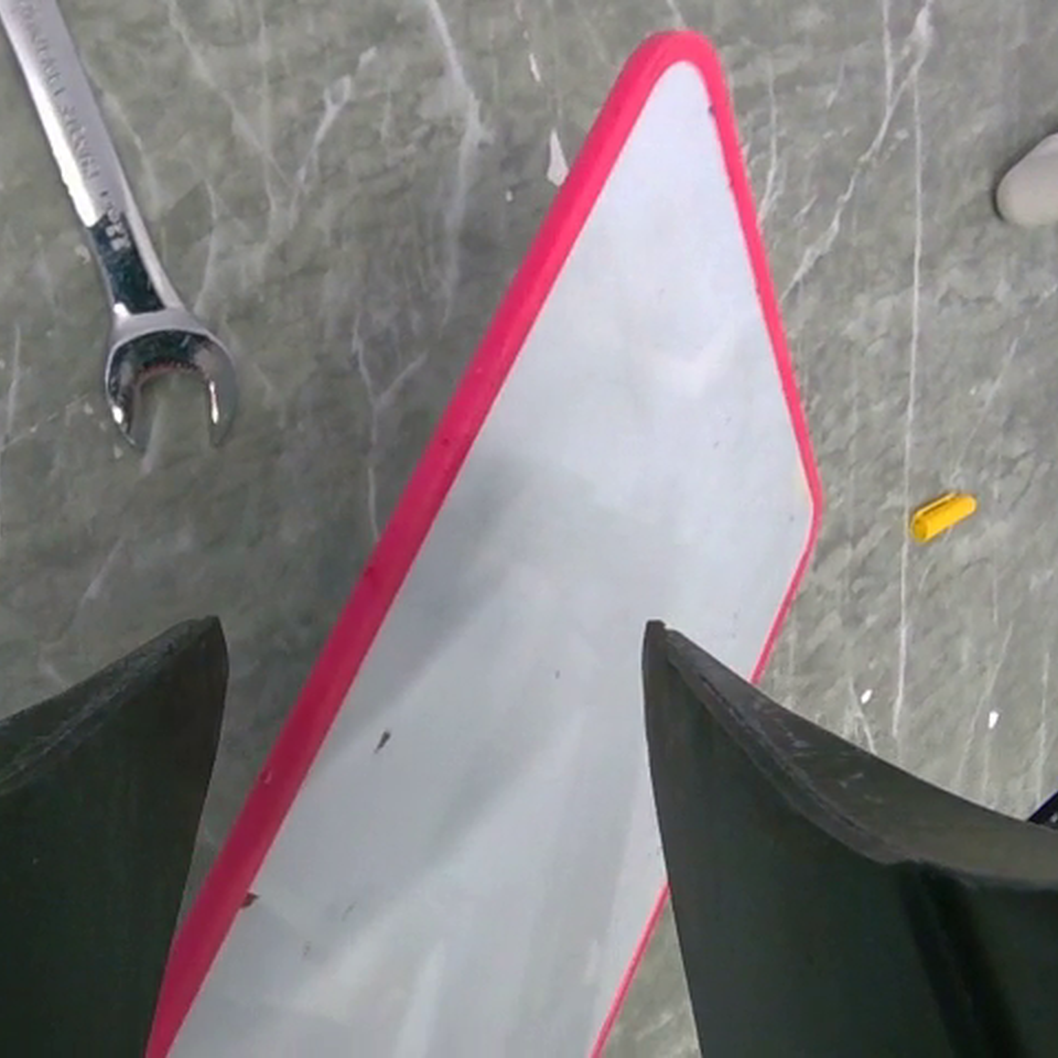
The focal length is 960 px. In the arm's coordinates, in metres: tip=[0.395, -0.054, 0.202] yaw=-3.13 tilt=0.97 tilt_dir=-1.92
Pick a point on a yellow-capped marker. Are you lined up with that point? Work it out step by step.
Yellow-capped marker: pixel (937, 516)
Spot straight below the gripper: (382, 632)
Gap right in the picture ≈ 0.368 m
Gap up in the picture ≈ 0.027 m
Picture right, in the arm's axes = (cos(yaw), sin(yaw)) = (cos(-3.13), sin(-3.13)) = (-1.000, -0.012)
Picture up, in the arm's axes = (-sin(yaw), cos(yaw)) = (0.012, -1.000)
Move = gap right × picture right + gap up × picture up = 0.368 × (-1.000, -0.012) + 0.027 × (0.012, -1.000) = (-0.368, -0.031) m
Target = tip + move = (0.395, -0.054) + (-0.368, -0.031) = (0.027, -0.085) m
Distance to move = √((-0.368)² + (-0.031)²) = 0.369 m
Lined up (within 0.02 m)? 0.369 ≥ 0.02, so no
